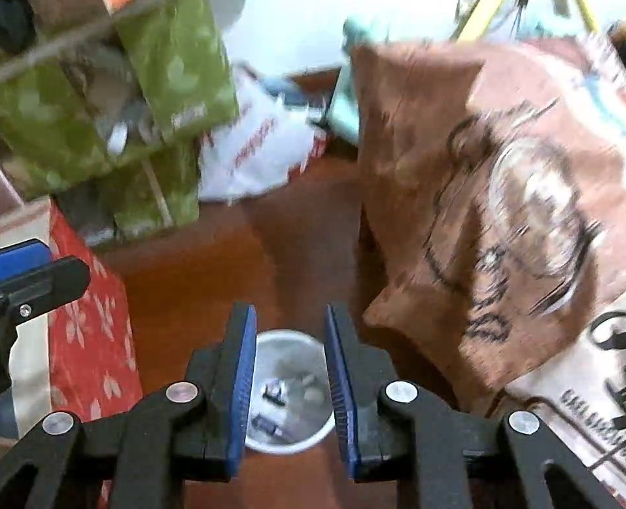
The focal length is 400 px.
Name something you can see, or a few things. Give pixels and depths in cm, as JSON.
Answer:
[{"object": "red gift bag", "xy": [87, 340], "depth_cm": 56.2}]

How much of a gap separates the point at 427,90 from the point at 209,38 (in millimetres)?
324

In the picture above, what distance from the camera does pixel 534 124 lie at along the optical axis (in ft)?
1.17

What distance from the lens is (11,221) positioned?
556 mm

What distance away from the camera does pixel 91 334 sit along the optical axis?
58.4 centimetres

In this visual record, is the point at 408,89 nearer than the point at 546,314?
No

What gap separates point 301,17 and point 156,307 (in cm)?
83.6

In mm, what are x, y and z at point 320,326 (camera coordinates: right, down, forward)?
(17, 145, 801)

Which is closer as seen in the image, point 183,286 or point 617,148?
point 617,148

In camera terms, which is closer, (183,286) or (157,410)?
(157,410)

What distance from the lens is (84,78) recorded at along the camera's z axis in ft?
1.57

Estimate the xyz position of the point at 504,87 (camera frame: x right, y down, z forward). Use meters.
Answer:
(0.211, -0.174, 0.375)

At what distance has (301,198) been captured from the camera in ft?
3.18

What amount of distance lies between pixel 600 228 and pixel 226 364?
0.39 metres

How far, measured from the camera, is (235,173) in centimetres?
91.6

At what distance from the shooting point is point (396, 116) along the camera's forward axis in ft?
1.58

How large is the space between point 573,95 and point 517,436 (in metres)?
0.49

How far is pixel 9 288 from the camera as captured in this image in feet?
0.38
